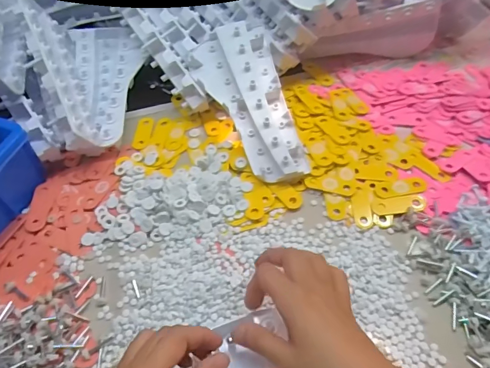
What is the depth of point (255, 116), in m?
0.489
